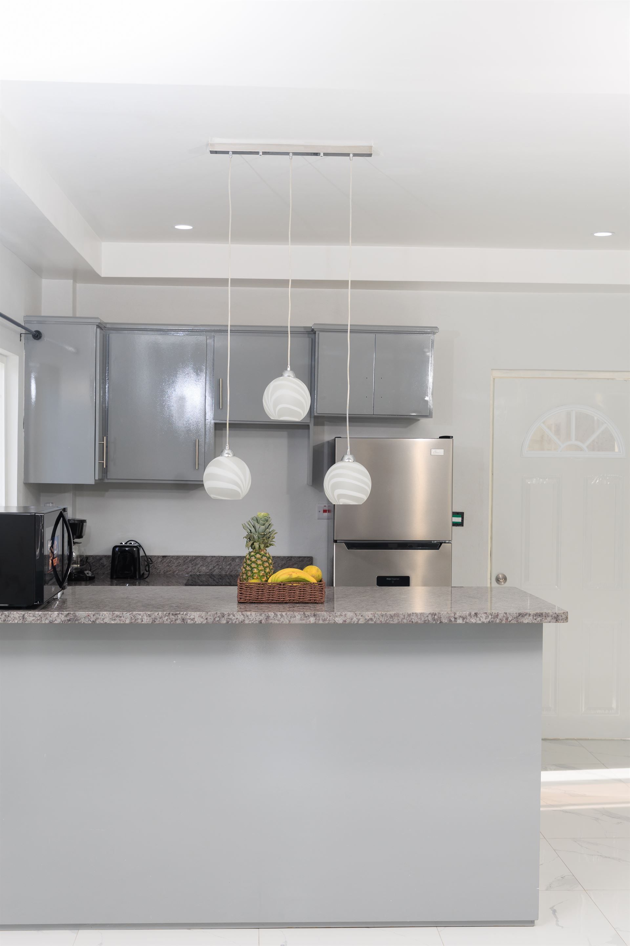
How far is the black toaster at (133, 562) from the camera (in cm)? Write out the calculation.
Edges: (110, 563), (151, 563)
Actual size ≈ 22.9 cm
Apparent size = 151 − 110 = 41 px
Focal length ≈ 740 px
Depth = focal length × actual size ÷ apparent size = 740 × 22.9 ÷ 41 = 413.3 cm
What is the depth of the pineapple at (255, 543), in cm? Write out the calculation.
Edges: (260, 512), (256, 582)
Actual size ≈ 24.3 cm
Apparent size = √((260 − 256)² + (582 − 512)²) = 70 px
Depth = focal length × actual size ÷ apparent size = 740 × 24.3 ÷ 70 = 256.9 cm
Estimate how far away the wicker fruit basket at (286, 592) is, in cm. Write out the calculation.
Edges: (237, 590), (325, 590)
Actual size ≈ 29.4 cm
Apparent size = 325 − 237 = 88 px
Depth = focal length × actual size ÷ apparent size = 740 × 29.4 ÷ 88 = 247.2 cm
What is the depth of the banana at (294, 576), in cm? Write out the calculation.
Edges: (267, 582), (315, 581)
Actual size ≈ 16.4 cm
Apparent size = √((315 − 267)² + (582 − 581)²) = 48 px
Depth = focal length × actual size ÷ apparent size = 740 × 16.4 ÷ 48 = 252.8 cm
